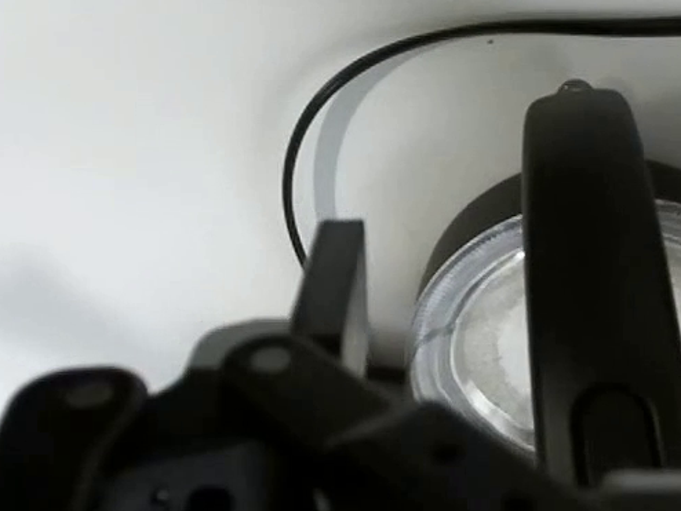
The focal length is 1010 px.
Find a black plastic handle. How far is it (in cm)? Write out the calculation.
Pixel: (607, 346)
Edge pixels: (526, 291), (667, 270)
Span in the image = sqrt((667 - 526)**2 + (291 - 270)**2) = 143 px
Actual span ~ 3.5 cm
Distance from the camera = focal length * actual span / span in the image = 1010 * 3.5 / 143 = 24.7 cm
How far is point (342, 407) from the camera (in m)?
0.105
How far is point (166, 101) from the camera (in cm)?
38.6
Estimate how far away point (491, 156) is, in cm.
40.0
